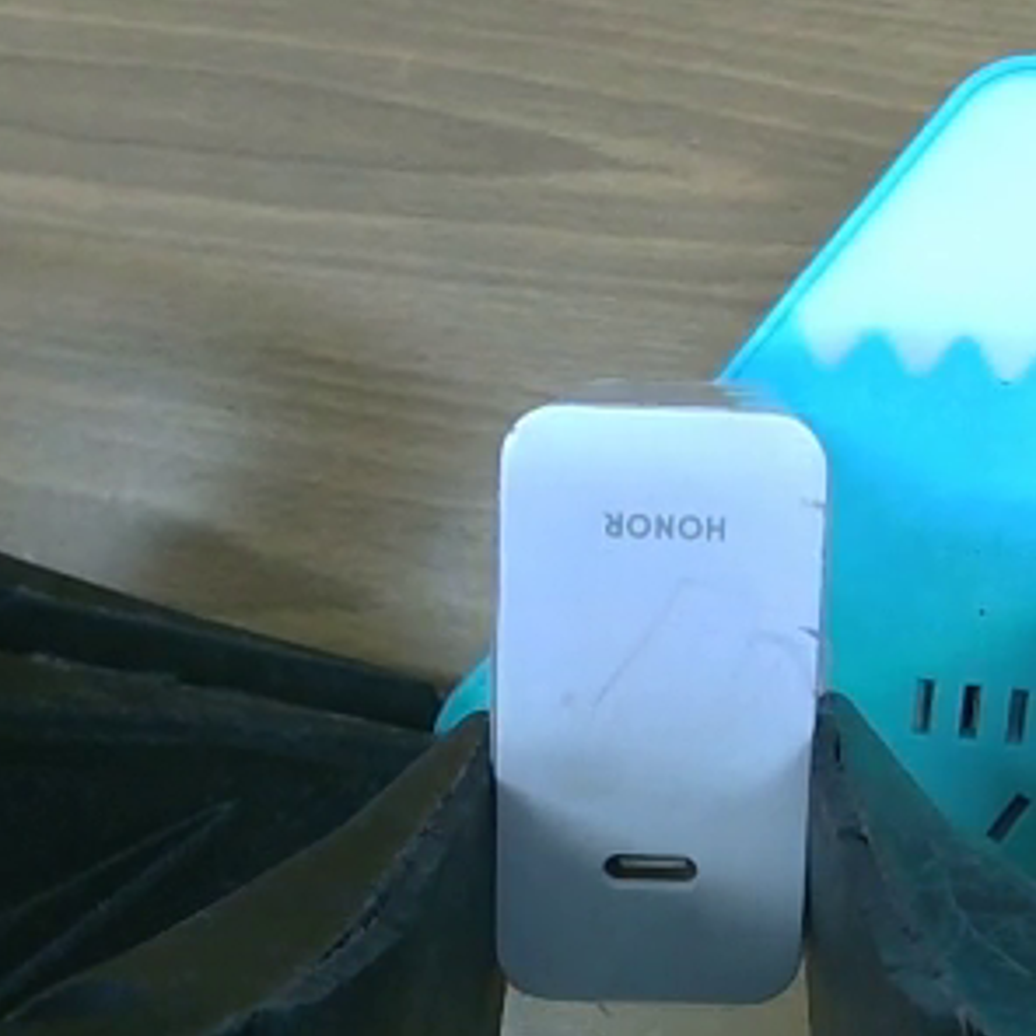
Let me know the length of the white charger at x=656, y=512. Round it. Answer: 5 centimetres
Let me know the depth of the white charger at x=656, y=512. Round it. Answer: 12 centimetres
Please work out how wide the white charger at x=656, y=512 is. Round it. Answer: 3 centimetres
